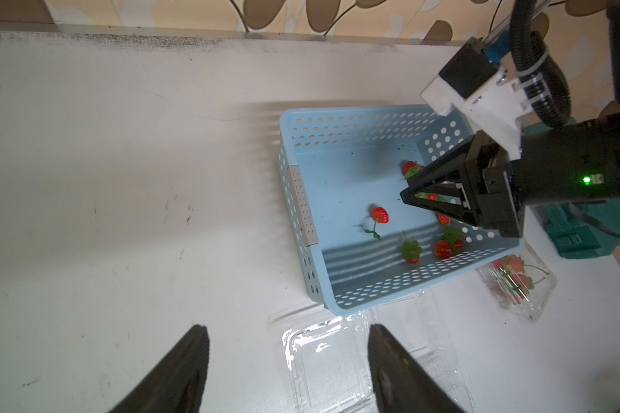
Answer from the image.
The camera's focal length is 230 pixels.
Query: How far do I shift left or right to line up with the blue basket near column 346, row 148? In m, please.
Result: Roughly 0.092 metres right for the blue basket.
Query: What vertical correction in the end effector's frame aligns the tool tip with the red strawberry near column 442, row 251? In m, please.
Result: Move the gripper 0.123 metres down.
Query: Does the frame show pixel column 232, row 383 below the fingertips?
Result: Yes.
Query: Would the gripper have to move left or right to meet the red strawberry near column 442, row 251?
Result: The answer is right.
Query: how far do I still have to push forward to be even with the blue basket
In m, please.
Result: It's 0.306 metres.
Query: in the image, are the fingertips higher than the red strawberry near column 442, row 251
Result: No.
